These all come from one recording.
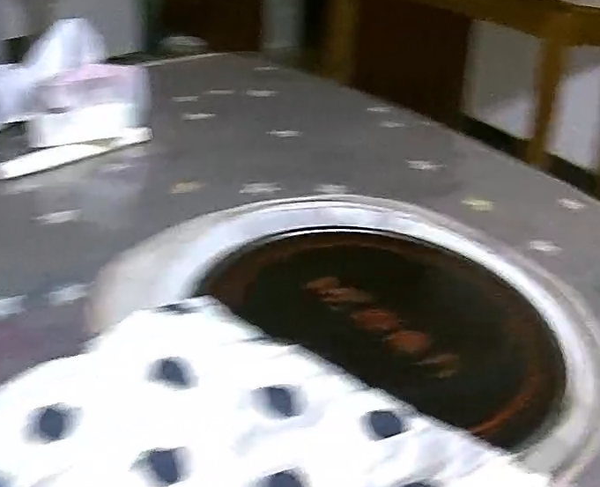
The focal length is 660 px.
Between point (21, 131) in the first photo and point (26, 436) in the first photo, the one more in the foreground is point (26, 436) in the first photo.
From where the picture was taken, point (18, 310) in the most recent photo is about 36.1 cm away.
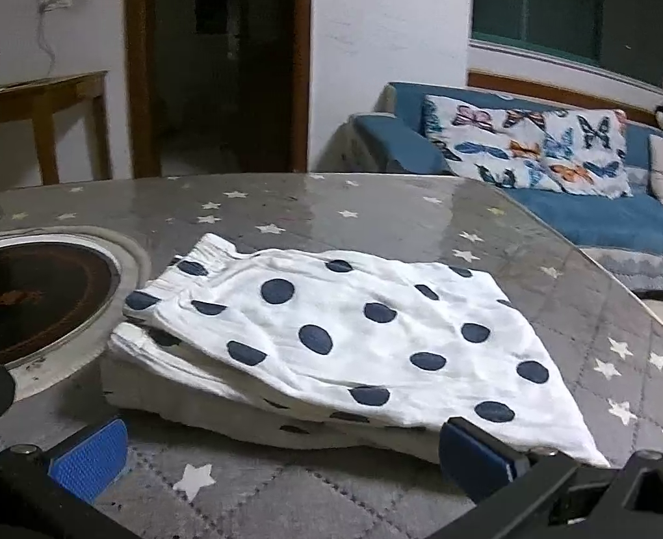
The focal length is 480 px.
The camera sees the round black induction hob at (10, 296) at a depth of 35.0 cm.
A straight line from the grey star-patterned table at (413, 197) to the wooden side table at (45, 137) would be 136.4 cm long.
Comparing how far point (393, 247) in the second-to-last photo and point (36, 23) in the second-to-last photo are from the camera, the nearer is point (393, 247) in the second-to-last photo.
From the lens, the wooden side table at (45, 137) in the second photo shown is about 139.0 cm away.
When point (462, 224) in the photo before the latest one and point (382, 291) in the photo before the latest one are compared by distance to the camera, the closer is point (382, 291) in the photo before the latest one.
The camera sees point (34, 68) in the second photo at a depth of 190.7 cm.
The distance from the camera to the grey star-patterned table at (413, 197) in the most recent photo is 62.2 cm.
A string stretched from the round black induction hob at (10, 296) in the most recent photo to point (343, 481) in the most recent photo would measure 32.5 cm.
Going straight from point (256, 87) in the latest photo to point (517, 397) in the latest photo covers 272.0 cm.
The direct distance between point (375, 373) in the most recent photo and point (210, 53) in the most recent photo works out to 411.8 cm.
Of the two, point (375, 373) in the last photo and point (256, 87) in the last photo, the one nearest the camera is point (375, 373) in the last photo.
